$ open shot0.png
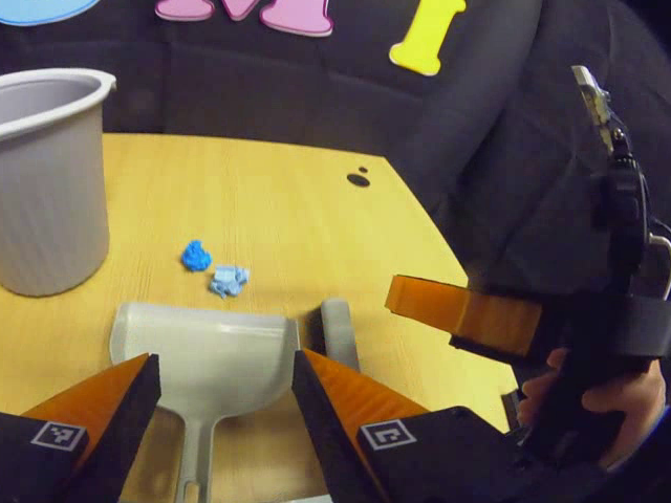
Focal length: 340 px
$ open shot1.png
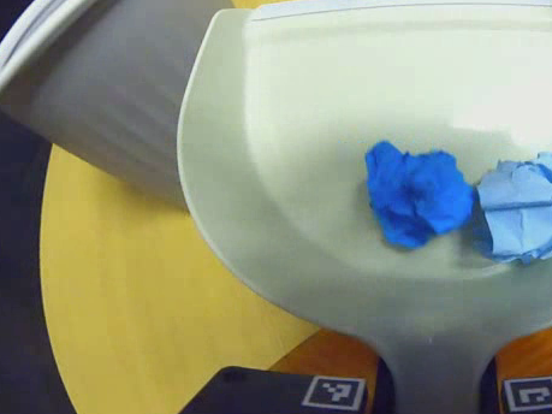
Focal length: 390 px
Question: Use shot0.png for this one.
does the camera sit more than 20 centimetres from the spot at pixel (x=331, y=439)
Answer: no

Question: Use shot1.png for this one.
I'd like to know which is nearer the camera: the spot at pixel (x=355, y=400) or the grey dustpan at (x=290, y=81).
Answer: the spot at pixel (x=355, y=400)

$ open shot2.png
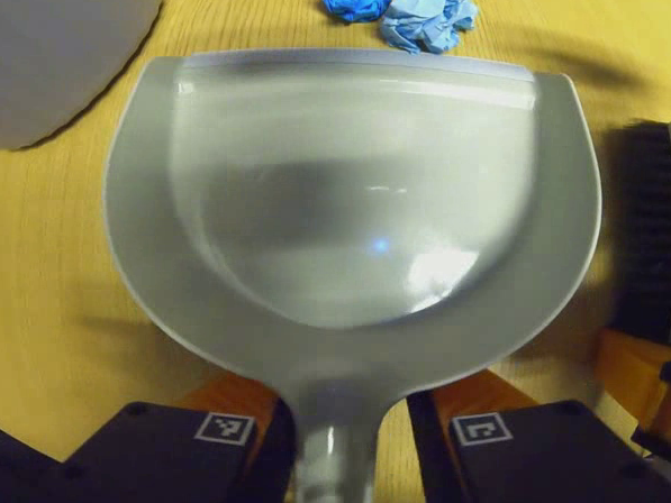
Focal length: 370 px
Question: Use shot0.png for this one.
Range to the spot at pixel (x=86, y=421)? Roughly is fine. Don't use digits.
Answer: seven centimetres

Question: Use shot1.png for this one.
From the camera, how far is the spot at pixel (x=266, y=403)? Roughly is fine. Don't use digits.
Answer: eight centimetres

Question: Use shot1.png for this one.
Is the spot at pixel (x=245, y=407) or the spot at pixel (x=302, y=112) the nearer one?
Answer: the spot at pixel (x=245, y=407)

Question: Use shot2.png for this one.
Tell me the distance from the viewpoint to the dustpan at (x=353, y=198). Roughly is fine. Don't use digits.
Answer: fourteen centimetres

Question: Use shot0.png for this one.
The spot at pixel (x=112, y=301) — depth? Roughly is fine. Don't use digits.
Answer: twenty-seven centimetres

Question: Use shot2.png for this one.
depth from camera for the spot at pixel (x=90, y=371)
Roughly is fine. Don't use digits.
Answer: sixteen centimetres

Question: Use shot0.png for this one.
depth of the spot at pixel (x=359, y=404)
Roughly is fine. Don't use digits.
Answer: ten centimetres

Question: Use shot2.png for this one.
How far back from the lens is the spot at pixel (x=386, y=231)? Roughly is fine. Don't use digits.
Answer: fourteen centimetres

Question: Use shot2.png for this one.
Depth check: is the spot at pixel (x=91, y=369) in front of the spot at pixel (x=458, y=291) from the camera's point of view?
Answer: no

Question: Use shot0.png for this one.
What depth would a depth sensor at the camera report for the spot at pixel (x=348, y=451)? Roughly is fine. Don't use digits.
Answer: eight centimetres

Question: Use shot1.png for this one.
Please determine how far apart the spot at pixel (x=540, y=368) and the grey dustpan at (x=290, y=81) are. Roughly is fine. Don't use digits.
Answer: fourteen centimetres

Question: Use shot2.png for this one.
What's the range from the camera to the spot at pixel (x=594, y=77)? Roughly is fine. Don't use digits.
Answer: sixteen centimetres

